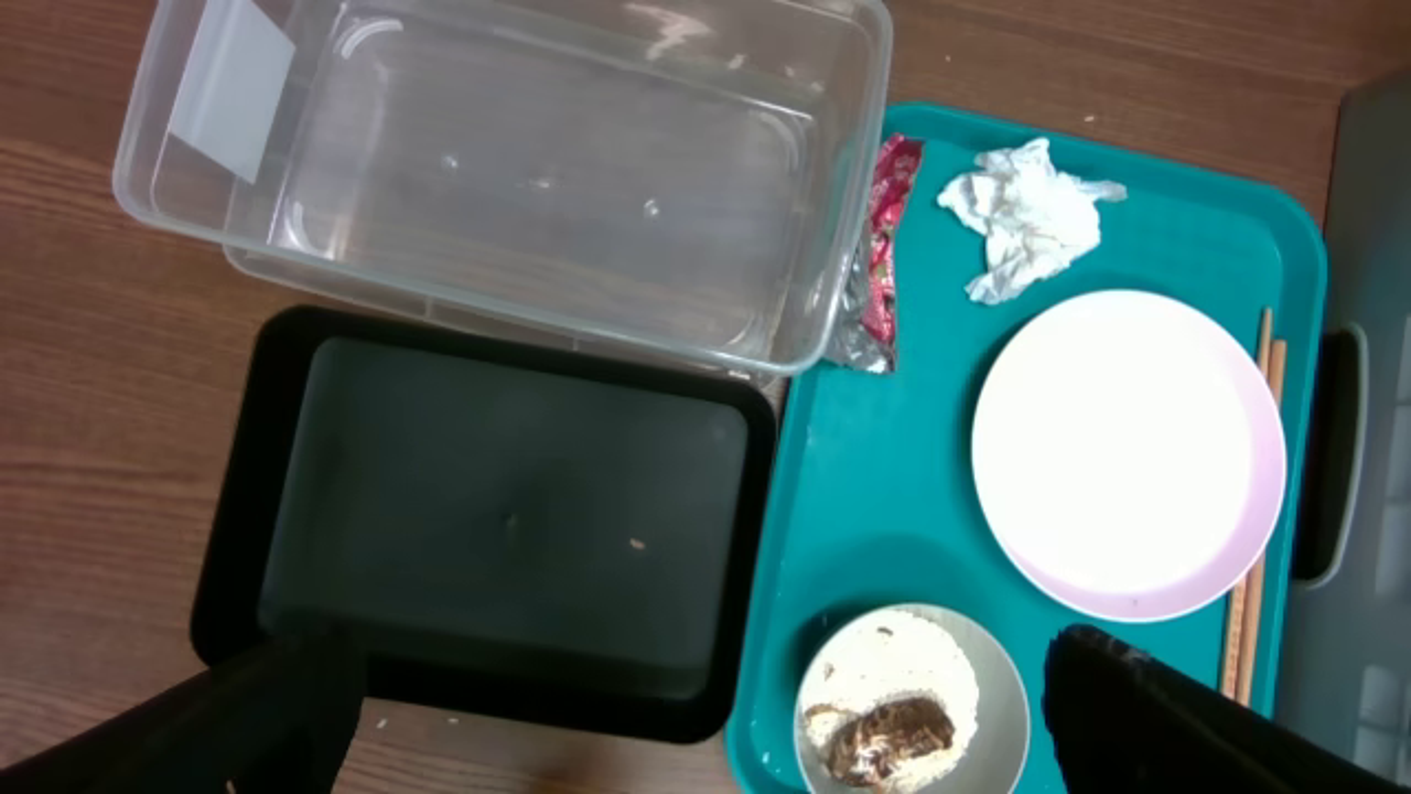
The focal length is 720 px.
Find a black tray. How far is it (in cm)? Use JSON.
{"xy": [492, 495], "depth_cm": 39.7}
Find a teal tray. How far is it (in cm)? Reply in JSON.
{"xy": [878, 539], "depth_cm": 41.1}
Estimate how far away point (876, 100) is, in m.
0.324
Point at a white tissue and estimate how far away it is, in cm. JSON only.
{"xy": [1021, 201], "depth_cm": 40.2}
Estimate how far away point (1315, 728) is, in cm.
38.8
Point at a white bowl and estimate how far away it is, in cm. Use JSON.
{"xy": [997, 720], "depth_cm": 37.9}
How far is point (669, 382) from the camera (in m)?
0.403
